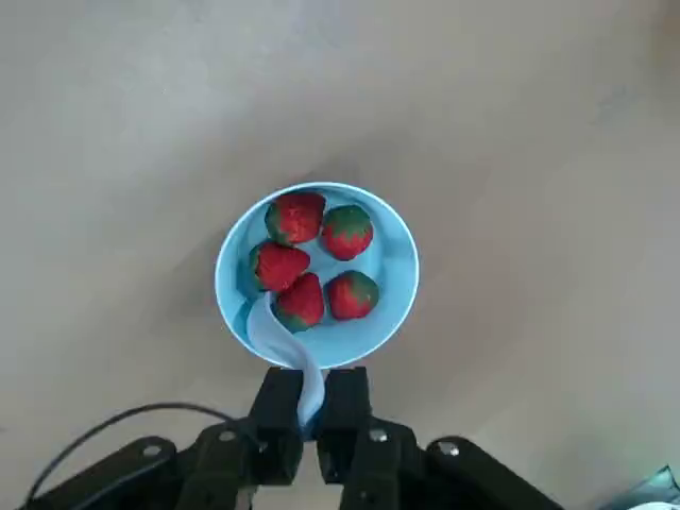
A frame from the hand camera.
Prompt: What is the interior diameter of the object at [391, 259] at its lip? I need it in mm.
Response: about 115 mm

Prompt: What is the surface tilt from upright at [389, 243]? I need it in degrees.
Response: about 20 degrees

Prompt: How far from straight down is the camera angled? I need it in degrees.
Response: about 23 degrees

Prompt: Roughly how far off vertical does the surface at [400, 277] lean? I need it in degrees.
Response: about 18 degrees

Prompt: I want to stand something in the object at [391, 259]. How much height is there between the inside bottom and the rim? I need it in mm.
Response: about 41 mm

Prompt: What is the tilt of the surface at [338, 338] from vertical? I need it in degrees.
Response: about 18 degrees

